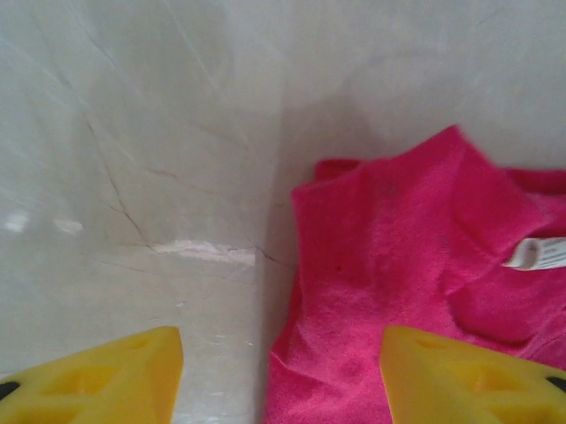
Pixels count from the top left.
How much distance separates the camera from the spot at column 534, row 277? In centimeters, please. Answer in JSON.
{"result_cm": 14.1}
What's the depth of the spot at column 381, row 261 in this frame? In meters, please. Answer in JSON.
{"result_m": 0.098}
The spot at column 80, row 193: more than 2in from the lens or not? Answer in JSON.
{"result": true}
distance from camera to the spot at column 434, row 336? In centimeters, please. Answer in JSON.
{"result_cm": 8.1}
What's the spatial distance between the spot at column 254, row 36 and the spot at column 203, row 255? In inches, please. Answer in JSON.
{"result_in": 2.8}
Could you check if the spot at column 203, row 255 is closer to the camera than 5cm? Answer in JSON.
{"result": false}
